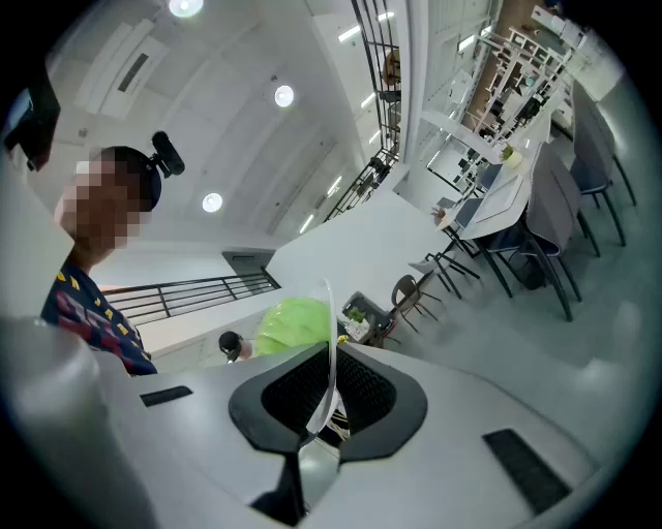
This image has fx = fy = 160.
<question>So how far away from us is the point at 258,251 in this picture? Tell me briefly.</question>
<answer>Roughly 617 cm from the viewpoint.</answer>
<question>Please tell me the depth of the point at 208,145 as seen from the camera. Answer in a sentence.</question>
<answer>That's 290 cm.</answer>
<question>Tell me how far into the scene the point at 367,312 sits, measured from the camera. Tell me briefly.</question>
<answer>Depth: 320 cm.</answer>
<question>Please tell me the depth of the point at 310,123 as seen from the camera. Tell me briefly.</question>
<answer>About 459 cm.</answer>
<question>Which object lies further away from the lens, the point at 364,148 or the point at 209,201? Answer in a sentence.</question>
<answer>The point at 364,148 is the more distant one.</answer>
